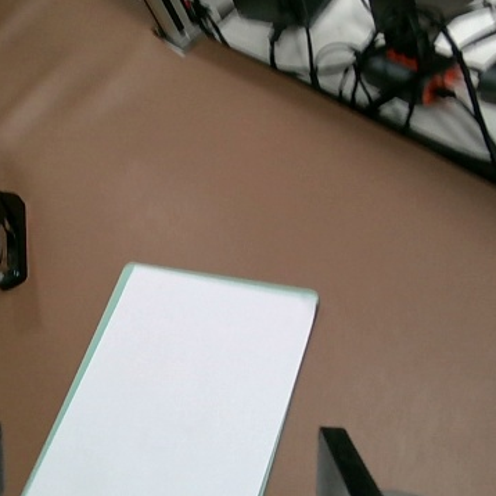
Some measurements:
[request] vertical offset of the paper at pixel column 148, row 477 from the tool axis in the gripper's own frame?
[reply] down 17.1 centimetres
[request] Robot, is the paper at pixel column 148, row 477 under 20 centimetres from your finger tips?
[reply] no
